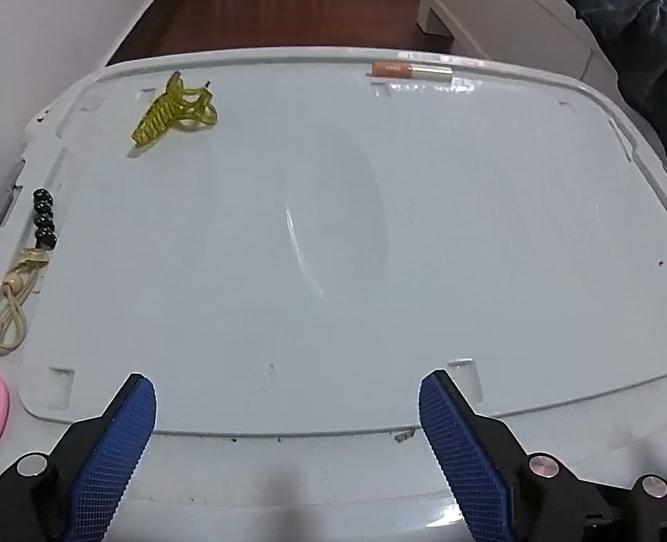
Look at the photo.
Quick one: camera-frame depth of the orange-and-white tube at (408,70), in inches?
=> 15.5 inches
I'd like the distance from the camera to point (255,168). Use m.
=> 0.310 metres
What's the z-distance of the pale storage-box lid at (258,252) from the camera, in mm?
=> 265 millimetres
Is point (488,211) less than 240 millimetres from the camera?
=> nope
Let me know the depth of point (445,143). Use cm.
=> 34.7 centimetres
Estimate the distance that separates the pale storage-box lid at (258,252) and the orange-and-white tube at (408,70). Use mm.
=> 261 millimetres
